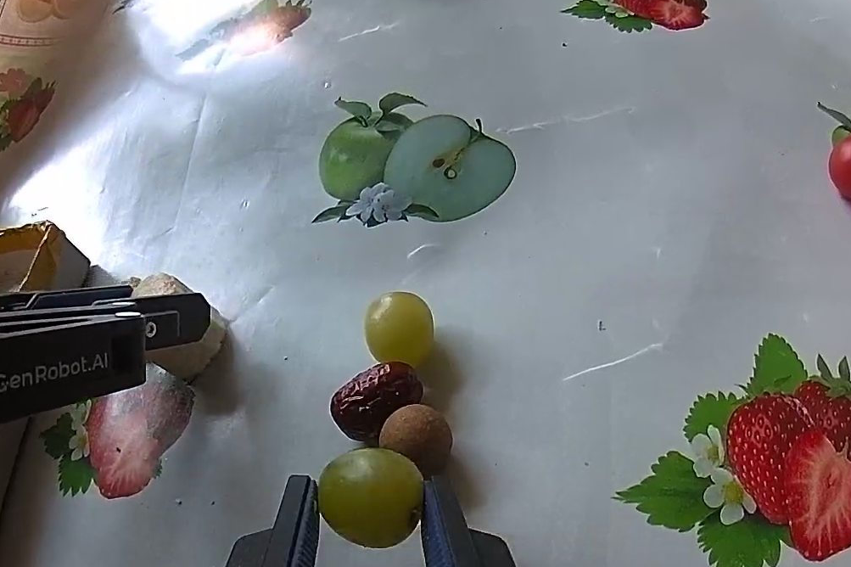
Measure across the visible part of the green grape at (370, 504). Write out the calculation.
Actual size: about 2.3 cm
Endpoints: (370, 448), (370, 547)
Size in the image = 547 - 448 = 99 px
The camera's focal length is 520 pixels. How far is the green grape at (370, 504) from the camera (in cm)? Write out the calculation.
Distance = focal length * actual size / size in the image = 520 * 2.3 / 99 = 12.1 cm
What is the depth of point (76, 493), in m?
0.20
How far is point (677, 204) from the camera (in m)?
0.17
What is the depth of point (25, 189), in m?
0.34
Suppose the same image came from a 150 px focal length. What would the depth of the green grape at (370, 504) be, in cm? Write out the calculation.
Distance = focal length * actual size / size in the image = 150 * 2.3 / 99 = 3.5 cm
